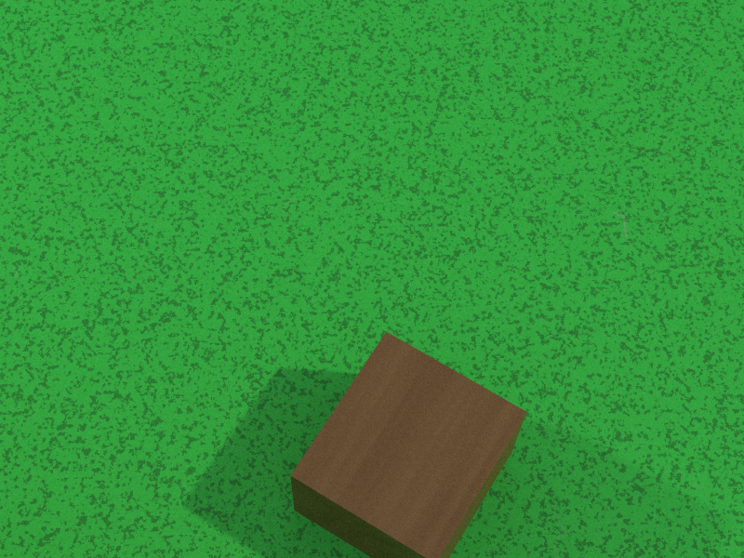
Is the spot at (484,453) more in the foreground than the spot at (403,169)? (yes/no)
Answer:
Yes
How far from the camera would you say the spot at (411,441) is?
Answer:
0.307 m
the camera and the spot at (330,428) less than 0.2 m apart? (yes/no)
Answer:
No
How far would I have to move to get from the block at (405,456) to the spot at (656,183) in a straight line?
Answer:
0.117 m
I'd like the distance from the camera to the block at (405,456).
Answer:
0.306 m
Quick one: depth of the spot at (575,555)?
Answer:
0.326 m
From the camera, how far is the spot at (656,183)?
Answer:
0.371 m
